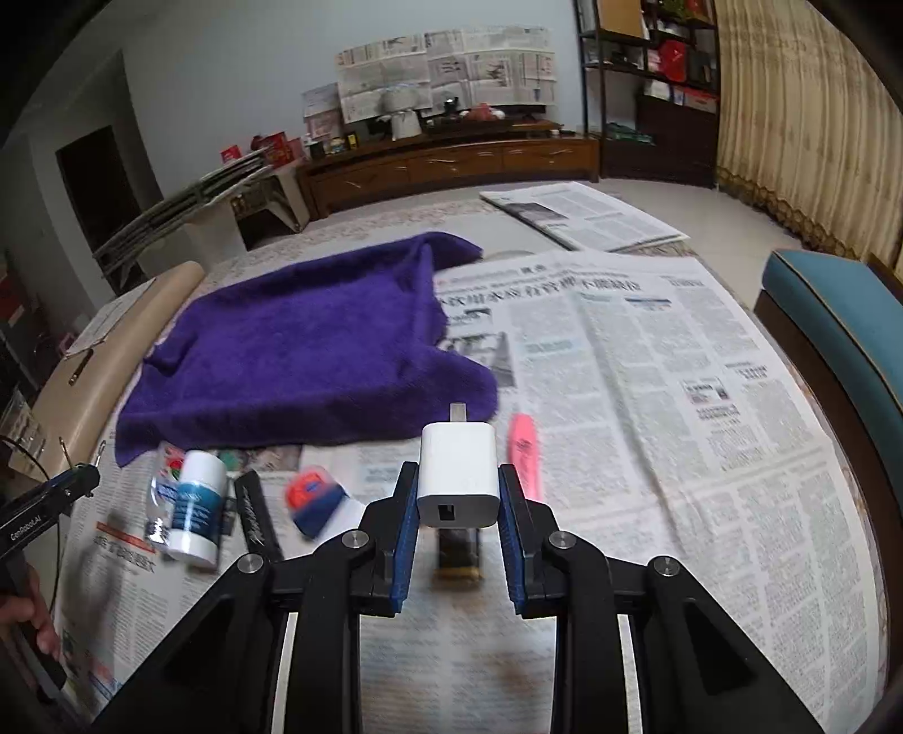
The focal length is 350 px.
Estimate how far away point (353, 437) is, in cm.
21.5
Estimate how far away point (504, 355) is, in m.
0.26
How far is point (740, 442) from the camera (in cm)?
17.1
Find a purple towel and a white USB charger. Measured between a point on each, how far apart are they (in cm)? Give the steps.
Purple towel: at (324, 350), depth: about 28.3 cm
White USB charger: at (459, 467), depth: about 10.5 cm
Offset in the image plane: about 12.7 cm
Depth offset = 28.3 - 10.5 = 17.8 cm
Straight-line distance = sqrt(offset in the image plane^2 + depth offset^2) = sqrt(12.7^2 + 17.8^2) = 21.9 cm
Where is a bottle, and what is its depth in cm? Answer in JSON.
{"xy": [192, 541], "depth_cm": 14.8}
